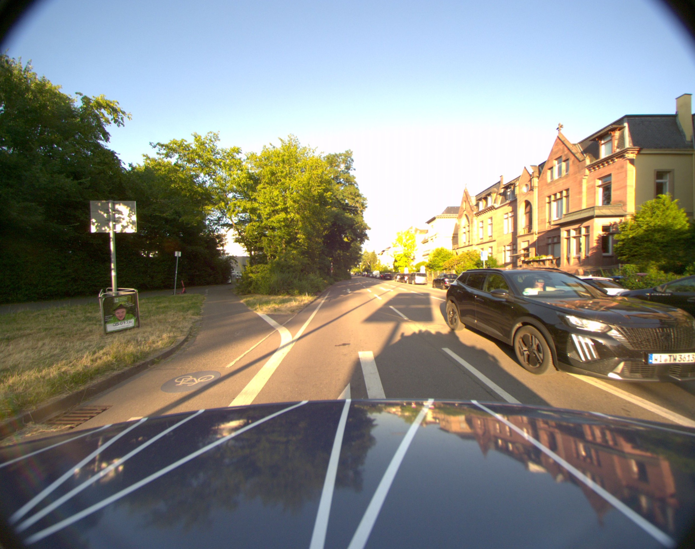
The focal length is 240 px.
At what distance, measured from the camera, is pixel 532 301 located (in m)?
4.69

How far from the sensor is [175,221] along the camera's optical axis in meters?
20.3

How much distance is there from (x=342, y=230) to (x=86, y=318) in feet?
101

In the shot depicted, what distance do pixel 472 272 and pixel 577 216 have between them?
39.0ft

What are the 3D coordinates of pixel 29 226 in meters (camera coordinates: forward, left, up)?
(11.99, 15.69, 2.47)

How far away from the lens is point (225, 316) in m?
9.33

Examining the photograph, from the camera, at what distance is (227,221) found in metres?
17.5

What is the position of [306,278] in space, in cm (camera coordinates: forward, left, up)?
(1859, 323, -14)

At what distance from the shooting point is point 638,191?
58.0ft

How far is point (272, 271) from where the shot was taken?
16392 mm

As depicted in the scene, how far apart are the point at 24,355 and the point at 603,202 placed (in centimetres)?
3286

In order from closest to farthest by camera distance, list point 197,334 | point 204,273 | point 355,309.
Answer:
point 197,334
point 355,309
point 204,273

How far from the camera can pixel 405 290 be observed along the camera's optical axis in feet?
68.4

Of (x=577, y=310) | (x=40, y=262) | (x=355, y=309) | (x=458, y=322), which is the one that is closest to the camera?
(x=577, y=310)

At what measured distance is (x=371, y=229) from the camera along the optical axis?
30022 millimetres

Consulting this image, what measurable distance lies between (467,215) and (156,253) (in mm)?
42035

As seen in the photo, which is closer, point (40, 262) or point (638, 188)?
point (40, 262)

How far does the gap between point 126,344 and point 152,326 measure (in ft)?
6.85

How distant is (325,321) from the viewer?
27.9 feet

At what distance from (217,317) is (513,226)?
3407cm

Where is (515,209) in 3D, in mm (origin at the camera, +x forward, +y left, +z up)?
(29202, -19983, 8085)

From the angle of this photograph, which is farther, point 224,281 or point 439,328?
point 224,281
